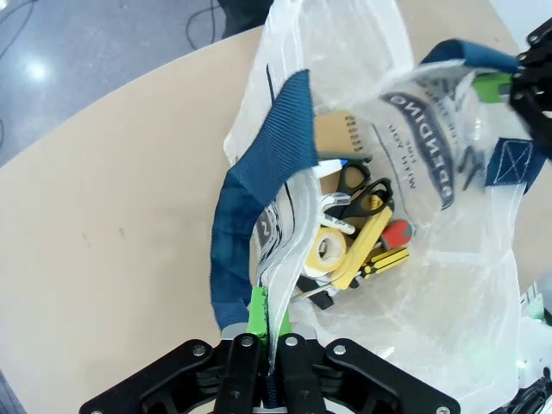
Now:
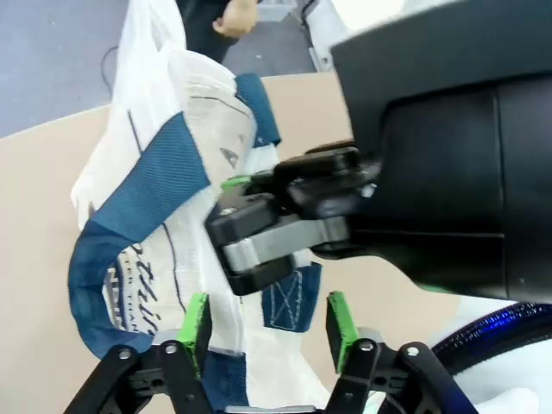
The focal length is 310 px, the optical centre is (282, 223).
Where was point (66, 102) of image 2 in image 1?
[157, 67]
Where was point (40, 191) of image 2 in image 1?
[158, 123]
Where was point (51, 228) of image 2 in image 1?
[174, 155]
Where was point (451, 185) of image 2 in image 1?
moved
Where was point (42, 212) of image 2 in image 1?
[163, 142]
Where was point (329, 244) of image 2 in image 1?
moved
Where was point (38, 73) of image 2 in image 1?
[120, 47]
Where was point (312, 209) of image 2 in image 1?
moved
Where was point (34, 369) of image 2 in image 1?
[160, 302]
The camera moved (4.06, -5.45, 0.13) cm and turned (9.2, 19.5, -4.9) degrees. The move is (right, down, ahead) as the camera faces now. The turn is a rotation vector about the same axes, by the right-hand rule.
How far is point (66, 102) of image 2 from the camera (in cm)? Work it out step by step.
Match in image 1: (157, 67)
Lens distortion: too large to triangulate
Depth ≈ 104.6 cm
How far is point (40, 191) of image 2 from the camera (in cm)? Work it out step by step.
Match in image 1: (158, 123)
Lens distortion: too large to triangulate
Depth ≈ 32.5 cm
